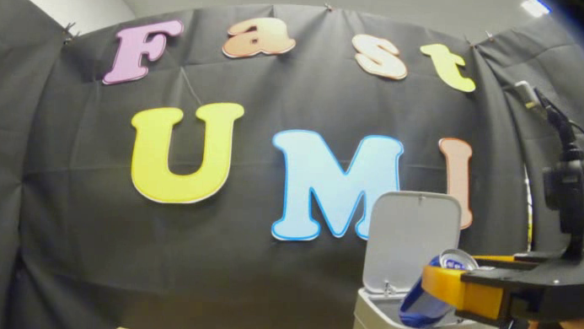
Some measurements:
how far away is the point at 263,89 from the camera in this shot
About 83.8 centimeters from the camera.

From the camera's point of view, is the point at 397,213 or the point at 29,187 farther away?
Probably the point at 29,187.

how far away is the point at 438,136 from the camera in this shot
The point at 438,136 sits about 84.1 centimeters away.

